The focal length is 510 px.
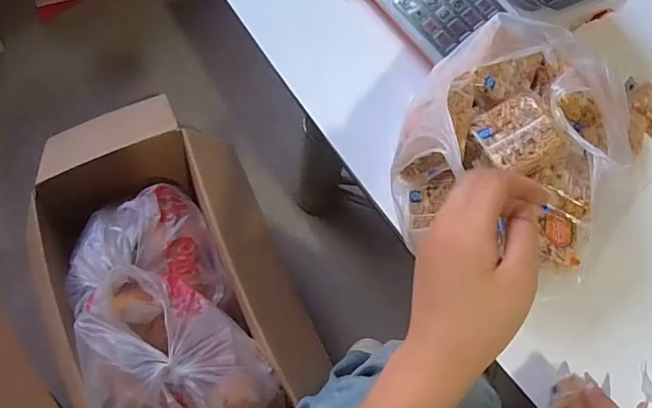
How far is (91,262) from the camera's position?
668 mm

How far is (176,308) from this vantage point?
0.603 meters

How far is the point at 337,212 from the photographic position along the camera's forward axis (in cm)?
90.6

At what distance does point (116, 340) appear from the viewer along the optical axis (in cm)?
53.6

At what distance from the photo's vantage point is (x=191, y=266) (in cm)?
69.6

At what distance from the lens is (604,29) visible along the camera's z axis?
610mm

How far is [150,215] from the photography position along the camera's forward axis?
0.684m

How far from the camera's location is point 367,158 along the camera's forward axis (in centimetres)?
49.5

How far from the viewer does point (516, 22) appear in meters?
0.442
